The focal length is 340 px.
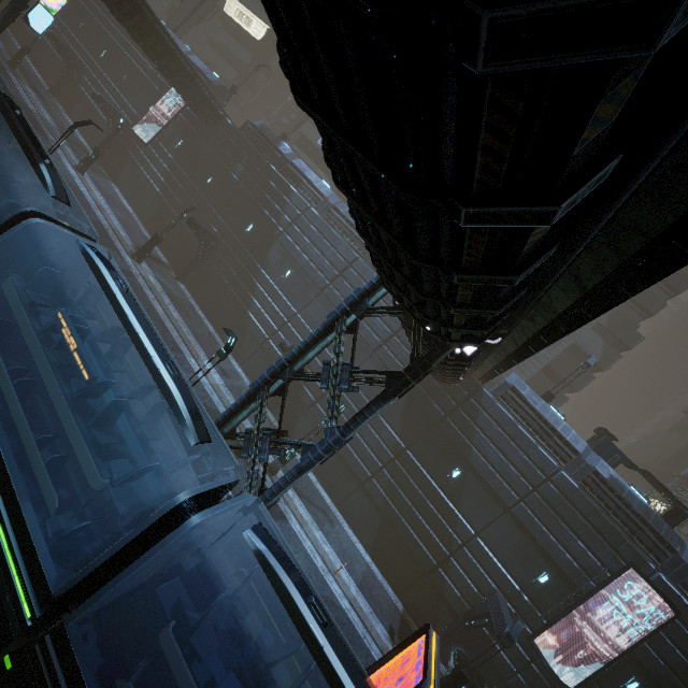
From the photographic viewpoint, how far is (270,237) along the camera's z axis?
89.0 ft

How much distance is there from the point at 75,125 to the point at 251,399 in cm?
1701

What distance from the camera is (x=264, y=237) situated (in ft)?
89.5

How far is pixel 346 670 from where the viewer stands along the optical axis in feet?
18.1

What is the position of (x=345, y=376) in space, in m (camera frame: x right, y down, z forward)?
(0.04, 0.89, 9.32)

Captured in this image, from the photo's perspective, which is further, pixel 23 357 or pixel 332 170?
pixel 23 357

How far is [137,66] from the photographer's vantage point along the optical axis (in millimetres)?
34938

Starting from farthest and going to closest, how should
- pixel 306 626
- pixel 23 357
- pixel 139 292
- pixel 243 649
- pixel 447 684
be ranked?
pixel 139 292, pixel 447 684, pixel 23 357, pixel 243 649, pixel 306 626

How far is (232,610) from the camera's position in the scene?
6.94m

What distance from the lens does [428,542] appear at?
20094 millimetres

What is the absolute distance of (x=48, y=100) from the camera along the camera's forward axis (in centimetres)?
3497

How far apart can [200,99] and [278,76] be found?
29238 mm

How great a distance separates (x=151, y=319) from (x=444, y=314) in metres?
19.0

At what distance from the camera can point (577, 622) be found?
17.8 m

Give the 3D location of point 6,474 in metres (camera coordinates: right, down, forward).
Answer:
(-6.41, 2.48, 6.54)

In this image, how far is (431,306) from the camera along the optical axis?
5855mm

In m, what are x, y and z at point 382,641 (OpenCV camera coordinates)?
(1.77, 13.78, 15.95)

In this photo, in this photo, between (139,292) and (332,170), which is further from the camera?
(139,292)

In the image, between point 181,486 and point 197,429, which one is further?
point 181,486

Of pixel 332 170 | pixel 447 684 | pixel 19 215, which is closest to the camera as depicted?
pixel 332 170

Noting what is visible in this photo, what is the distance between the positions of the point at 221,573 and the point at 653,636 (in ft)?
68.5

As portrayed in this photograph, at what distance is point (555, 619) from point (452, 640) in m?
5.36

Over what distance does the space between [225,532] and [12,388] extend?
5998 mm
